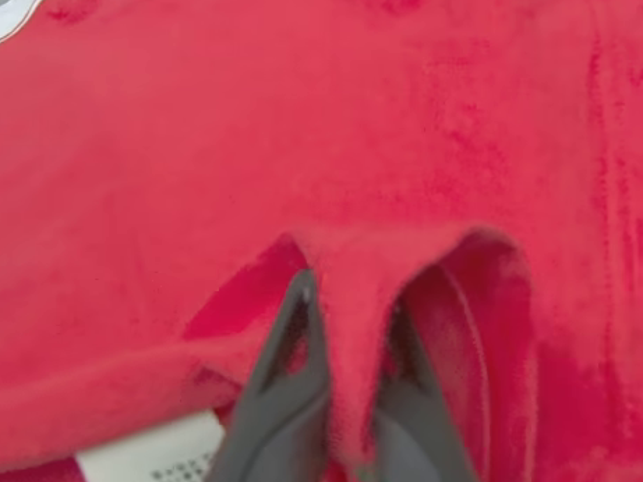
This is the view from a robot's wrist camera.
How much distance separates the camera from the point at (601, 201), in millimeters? 150
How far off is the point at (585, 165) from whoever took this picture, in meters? 0.157
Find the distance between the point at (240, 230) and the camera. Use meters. 0.189
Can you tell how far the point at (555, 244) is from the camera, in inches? 5.8
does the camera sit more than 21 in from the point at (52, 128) No.
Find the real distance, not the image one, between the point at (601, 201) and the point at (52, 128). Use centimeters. 20.2
